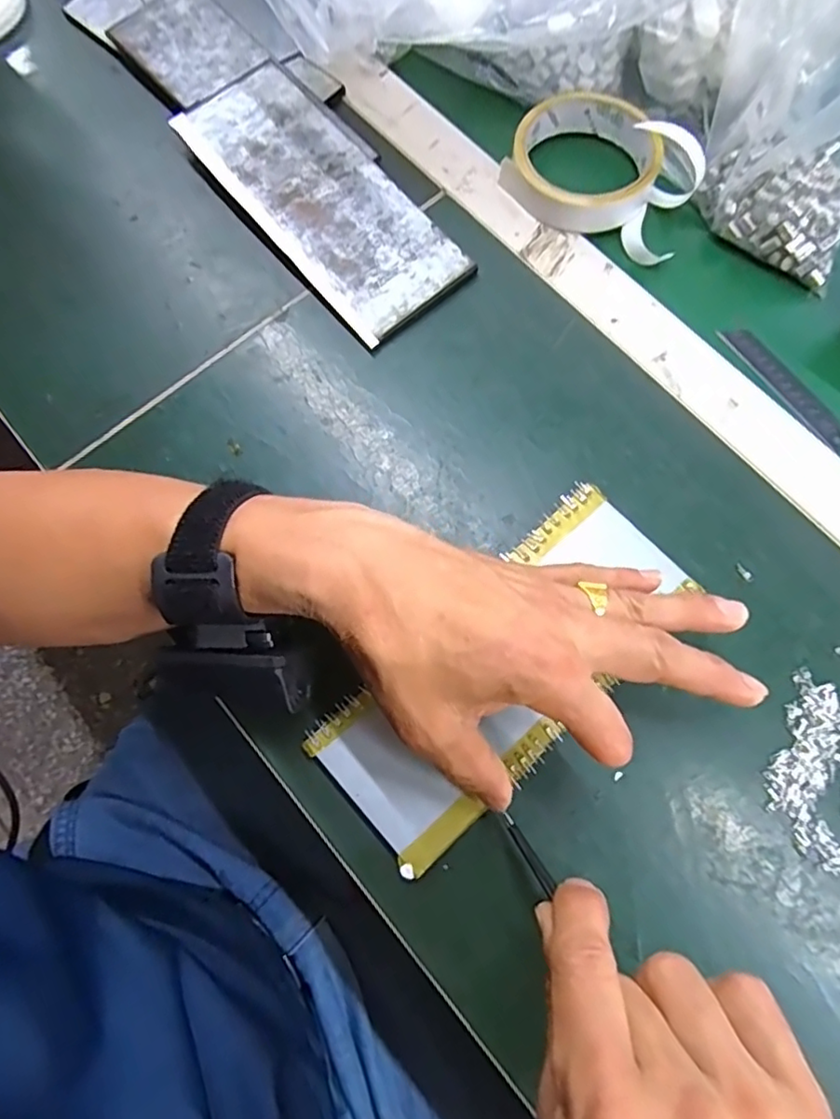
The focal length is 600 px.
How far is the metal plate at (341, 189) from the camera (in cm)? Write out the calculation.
Edge pixels: (223, 90), (423, 309)
Actual size ≈ 18.5 cm
Size in the image = sqrt((423 - 223)^2 + (309 - 90)^2) = 297 px
Depth = focal length * actual size / size in the image = 600 * 18.5 / 297 = 37.4 cm
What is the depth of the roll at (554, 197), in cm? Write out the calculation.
Edge pixels: (501, 163), (662, 162)
Actual size ≈ 10.1 cm
Size in the image = sqrt((662 - 501)^2 + (163 - 162)^2) = 161 px
Depth = focal length * actual size / size in the image = 600 * 10.1 / 161 = 37.6 cm
